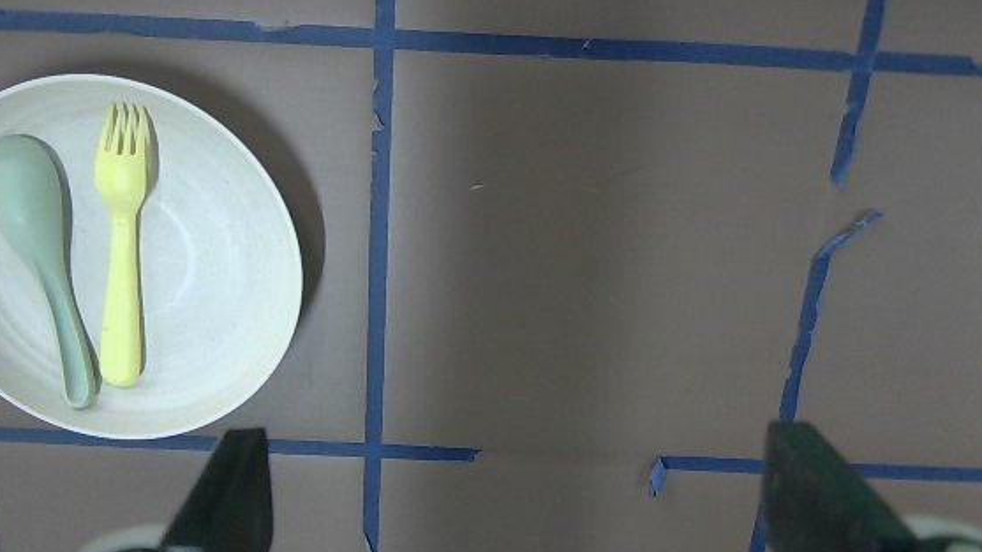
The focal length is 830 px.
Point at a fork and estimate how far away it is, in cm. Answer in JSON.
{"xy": [126, 141], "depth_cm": 41.5}
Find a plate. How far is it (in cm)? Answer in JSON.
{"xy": [219, 249], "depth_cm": 44.5}
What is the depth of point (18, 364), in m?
0.456
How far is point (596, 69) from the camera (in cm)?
41.4
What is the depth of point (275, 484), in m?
0.496
